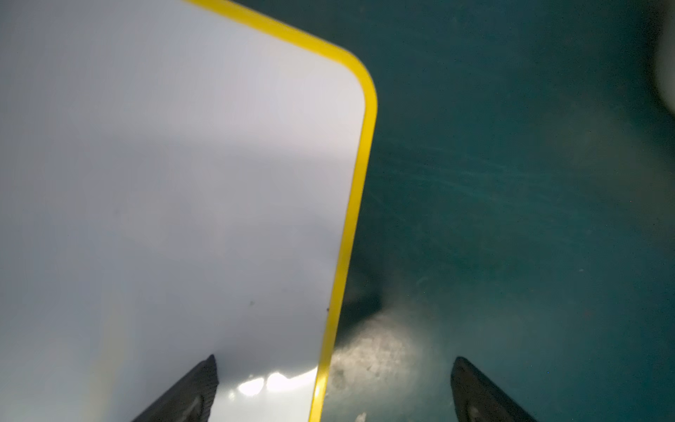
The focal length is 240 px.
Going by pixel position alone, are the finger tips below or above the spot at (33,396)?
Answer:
above
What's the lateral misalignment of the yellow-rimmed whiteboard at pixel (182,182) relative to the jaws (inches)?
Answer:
left by 2.3 in
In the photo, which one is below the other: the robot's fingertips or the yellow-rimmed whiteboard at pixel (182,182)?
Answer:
the robot's fingertips
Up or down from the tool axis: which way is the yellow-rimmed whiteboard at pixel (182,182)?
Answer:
up
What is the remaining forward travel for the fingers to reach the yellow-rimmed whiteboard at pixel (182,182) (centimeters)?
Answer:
about 2.6 cm
